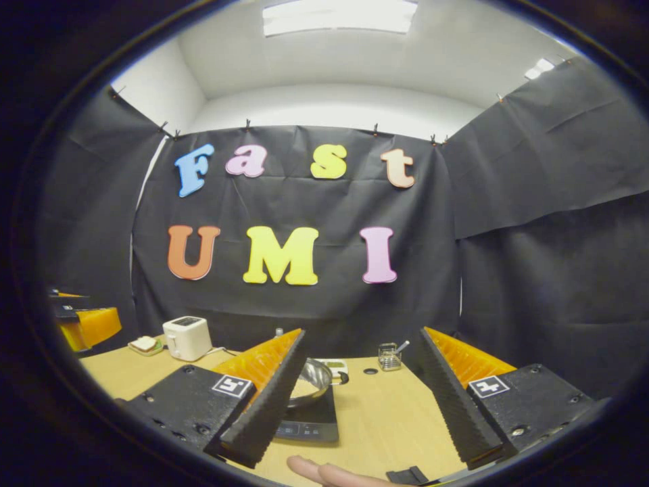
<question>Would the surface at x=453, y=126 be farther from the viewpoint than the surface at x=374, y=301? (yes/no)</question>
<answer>Yes.</answer>
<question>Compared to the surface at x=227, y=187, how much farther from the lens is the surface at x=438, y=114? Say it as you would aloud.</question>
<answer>Three hundred thirty-three millimetres.</answer>
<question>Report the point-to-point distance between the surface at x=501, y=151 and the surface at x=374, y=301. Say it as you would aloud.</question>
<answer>One thousand twelve millimetres.</answer>
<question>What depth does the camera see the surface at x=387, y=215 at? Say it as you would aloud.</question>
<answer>One thousand sixty-nine millimetres.</answer>
